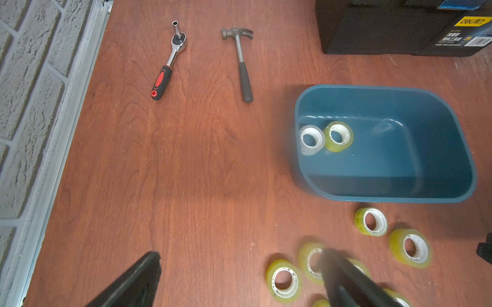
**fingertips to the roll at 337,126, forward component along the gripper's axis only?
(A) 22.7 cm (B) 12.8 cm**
A

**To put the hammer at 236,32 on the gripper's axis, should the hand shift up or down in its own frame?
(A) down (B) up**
B

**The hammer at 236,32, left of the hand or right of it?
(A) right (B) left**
B

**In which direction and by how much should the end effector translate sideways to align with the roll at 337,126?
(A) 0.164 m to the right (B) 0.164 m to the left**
A

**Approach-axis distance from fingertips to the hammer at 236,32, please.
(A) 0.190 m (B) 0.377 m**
B

